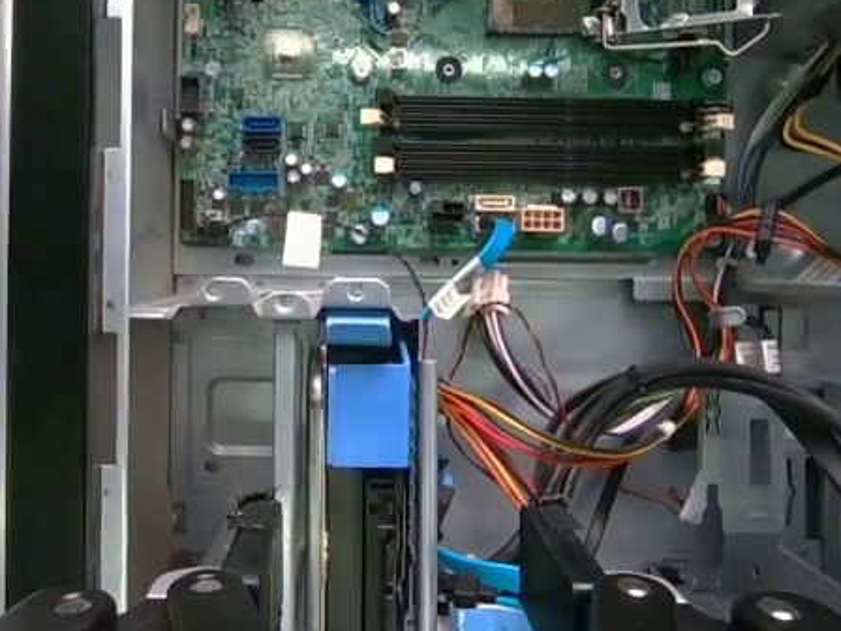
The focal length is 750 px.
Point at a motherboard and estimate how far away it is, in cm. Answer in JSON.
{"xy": [498, 19], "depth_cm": 33.6}
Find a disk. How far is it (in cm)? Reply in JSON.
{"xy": [366, 423], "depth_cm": 19.1}
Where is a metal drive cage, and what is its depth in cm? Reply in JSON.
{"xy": [288, 451], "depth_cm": 19.5}
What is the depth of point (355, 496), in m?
0.195
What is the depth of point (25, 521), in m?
0.173
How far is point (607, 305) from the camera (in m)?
0.345
